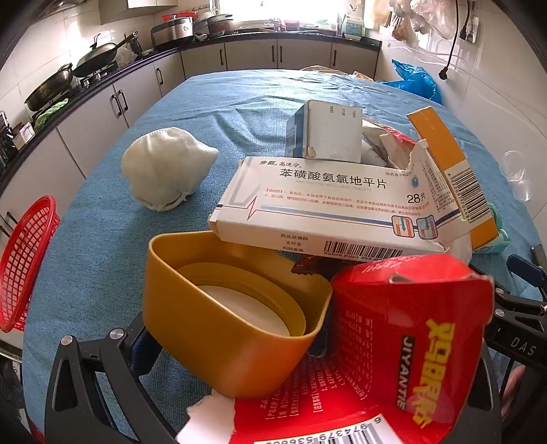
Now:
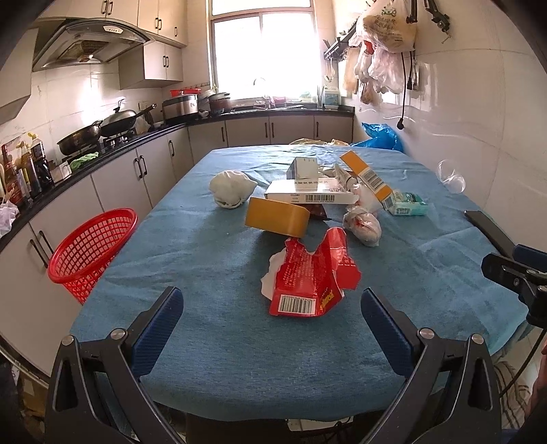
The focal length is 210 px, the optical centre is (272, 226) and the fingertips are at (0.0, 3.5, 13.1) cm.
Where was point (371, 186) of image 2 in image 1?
[465, 209]
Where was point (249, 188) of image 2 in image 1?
[195, 169]
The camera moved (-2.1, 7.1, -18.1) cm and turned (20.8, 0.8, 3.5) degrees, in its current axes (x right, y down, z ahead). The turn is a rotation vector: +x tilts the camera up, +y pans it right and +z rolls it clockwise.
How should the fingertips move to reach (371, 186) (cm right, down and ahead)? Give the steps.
Match in image 1: (465, 209)
Lens distortion: too large to triangulate
Depth ≈ 27.0 cm
Right of the camera ≈ 14.0 cm
Down from the camera ≈ -5.7 cm
Offset = (right, down, depth) − fingertips = (14.0, -5.7, 27.0) − (0.0, 3.5, 13.1) = (14.0, -9.2, 13.9) cm
Would closing now pinch that exact spot? no
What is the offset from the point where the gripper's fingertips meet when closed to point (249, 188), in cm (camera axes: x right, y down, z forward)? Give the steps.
Match in image 1: (195, 169)
Lens distortion: small
Without the rotation = (195, 169) rotated by (-20.8, -0.8, -3.5) degrees = (193, 251)
Parallax in y = 251 − 188 = 63 px
Pixels from centre = 251 − 226 = 25 px
Depth = (focal length × move down − pixels from centre × move ahead) ÷ parallax = (210 × 7.1 − 25 × (-18.1)) ÷ 63 = (1491 − (-452.5)) ÷ 63 = 1943.5 ÷ 63 = 30.8 cm
Right of the camera = (x − centre x) × depth ÷ focal length = (249 − 272) × 30.8 ÷ 210 = -3.4 cm
Down from the camera = (y − centre y) × depth ÷ focal length = (188 − 226) × 30.8 ÷ 210 = -5.6 cm
Offset = (right, down, depth) − fingertips = (-3.4, -5.6, 30.8) − (0.0, 3.5, 13.1) = (-3.4, -9.1, 17.7) cm
Would closing now pinch that exact spot? no
